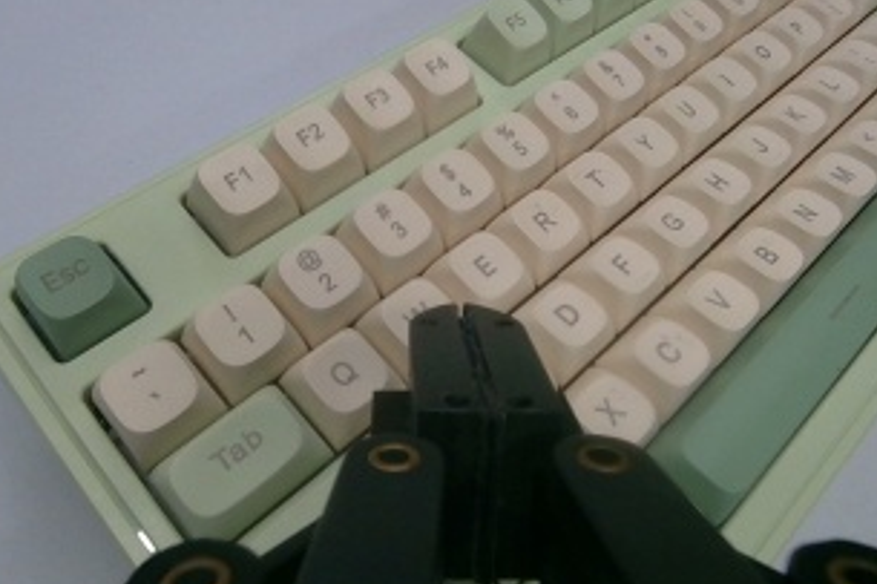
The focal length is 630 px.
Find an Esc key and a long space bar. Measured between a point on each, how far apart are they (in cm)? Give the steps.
Esc key: at (79, 292), depth ~ 11.3 cm
Long space bar: at (812, 323), depth ~ 13.1 cm
Offset in the image plane ~ 14.6 cm
Depth offset = 13.1 - 11.3 = 1.8 cm
Total distance = sqrt(offset in the image plane**2 + depth offset**2) = sqrt(14.6**2 + 1.8**2) = 14.7 cm
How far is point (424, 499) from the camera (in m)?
0.065
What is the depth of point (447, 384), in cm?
8.2
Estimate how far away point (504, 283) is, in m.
0.129
